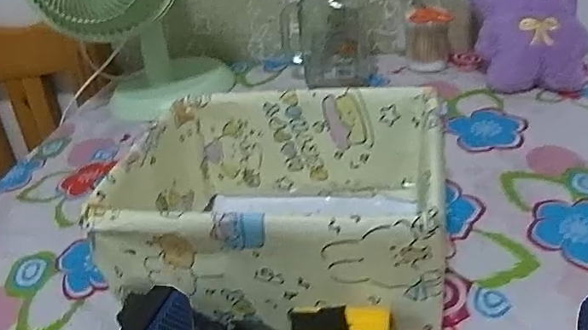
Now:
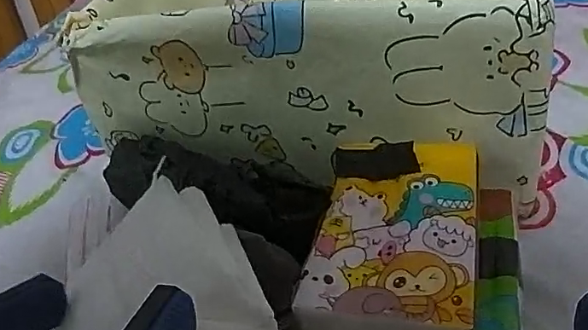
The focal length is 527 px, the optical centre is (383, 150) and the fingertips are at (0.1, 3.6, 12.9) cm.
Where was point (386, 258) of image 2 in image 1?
out of view
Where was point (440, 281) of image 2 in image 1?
out of view
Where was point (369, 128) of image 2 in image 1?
[314, 295]
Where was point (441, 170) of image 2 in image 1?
[364, 329]
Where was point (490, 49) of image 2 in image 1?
[394, 248]
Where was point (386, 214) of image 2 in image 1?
out of view
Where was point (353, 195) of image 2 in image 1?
out of view
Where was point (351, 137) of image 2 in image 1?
[301, 302]
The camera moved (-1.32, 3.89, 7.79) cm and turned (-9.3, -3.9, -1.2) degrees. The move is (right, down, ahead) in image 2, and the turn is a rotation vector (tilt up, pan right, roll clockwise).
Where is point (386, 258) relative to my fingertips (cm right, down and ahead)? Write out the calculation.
Same point in image 1: out of view, so can't triangulate
Estimated depth ≈ 15.2 cm
Right of the camera = (x - centre x) * depth / focal length = (386 - 383) * 15.2 / 527 = 0.1 cm
Down from the camera = (y - centre y) * depth / focal length = (258 - 150) * 15.2 / 527 = 3.1 cm
From the fingertips = (right, down, depth) - fingertips = (0.1, 3.1, 15.2) - (0.1, 3.6, 12.9) = (0.0, -0.5, 2.3) cm
Would closing now pinch that exact spot? no
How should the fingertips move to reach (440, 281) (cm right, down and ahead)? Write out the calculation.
Same point in image 1: out of view, so can't triangulate
Estimated depth ≈ 14.3 cm
Right of the camera ≈ 1.6 cm
Down from the camera ≈ 3.7 cm
From the fingertips = (right, down, depth) - fingertips = (1.6, 3.7, 14.3) - (0.1, 3.6, 12.9) = (1.5, 0.1, 1.4) cm
Would closing now pinch that exact spot? maybe
